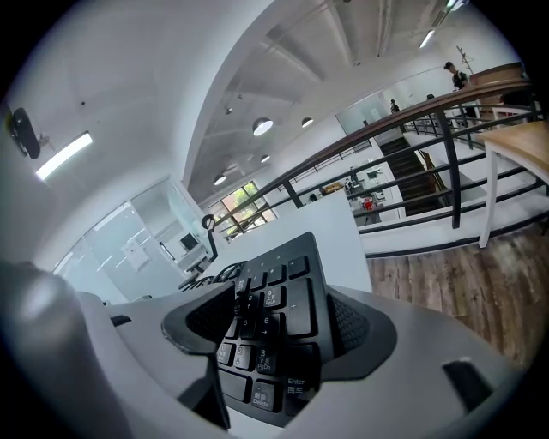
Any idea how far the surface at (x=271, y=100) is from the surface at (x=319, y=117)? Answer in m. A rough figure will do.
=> approximately 2.4 m
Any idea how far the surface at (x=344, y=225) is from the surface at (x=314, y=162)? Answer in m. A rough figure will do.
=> approximately 0.6 m
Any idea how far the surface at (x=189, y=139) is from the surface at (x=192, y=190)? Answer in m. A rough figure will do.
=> approximately 4.0 m
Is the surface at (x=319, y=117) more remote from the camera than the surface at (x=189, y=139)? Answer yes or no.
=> yes
